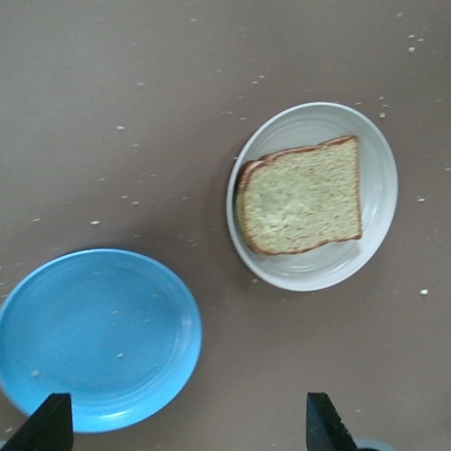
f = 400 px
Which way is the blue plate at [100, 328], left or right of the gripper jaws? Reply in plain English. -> Going by the photo, left.
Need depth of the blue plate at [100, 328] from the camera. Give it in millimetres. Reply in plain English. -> Maybe 401 mm.
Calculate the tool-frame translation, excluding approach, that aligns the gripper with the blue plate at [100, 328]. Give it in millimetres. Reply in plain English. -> Move the gripper 107 mm to the left and 37 mm down.
